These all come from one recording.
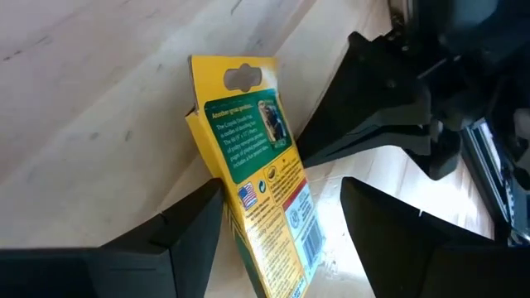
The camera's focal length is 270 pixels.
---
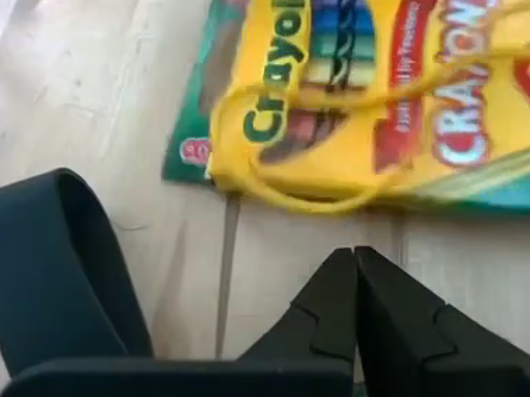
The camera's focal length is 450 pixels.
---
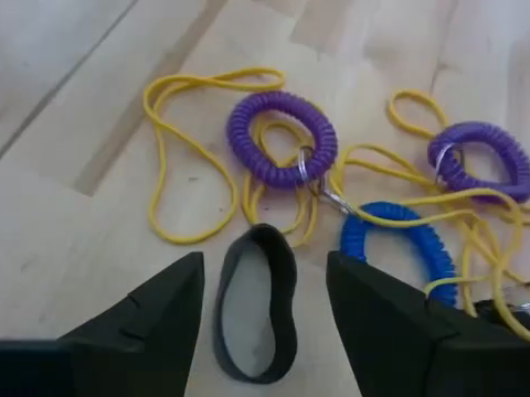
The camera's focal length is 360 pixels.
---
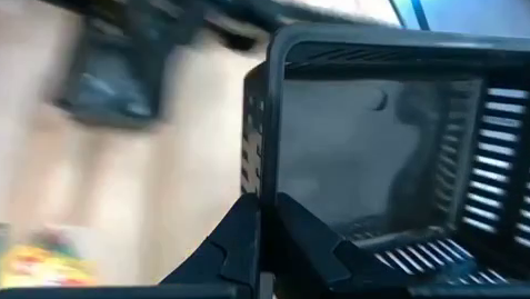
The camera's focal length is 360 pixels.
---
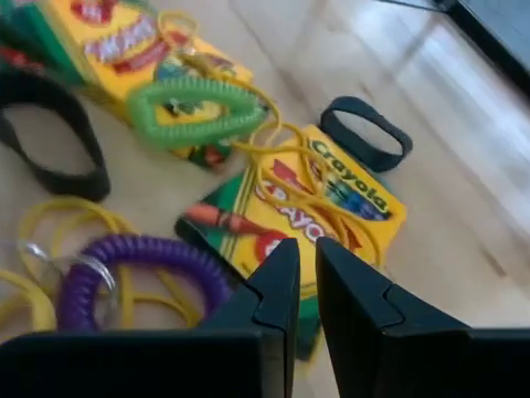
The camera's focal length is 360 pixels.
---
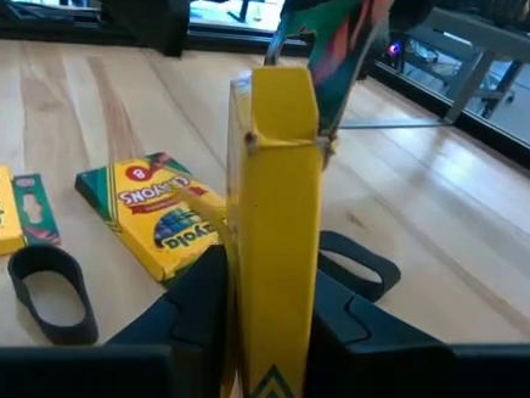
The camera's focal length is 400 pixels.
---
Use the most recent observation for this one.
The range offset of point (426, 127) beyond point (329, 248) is 0.273 metres.
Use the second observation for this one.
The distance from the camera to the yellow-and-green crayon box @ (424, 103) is 0.106 metres.
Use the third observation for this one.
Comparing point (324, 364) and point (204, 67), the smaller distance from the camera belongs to point (324, 364).
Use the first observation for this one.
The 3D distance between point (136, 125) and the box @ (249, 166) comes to 0.050 metres.
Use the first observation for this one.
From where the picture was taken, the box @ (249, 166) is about 0.117 metres away.
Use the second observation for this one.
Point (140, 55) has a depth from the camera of 0.145 metres.
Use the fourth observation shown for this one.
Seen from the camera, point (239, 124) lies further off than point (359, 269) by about 0.377 metres.
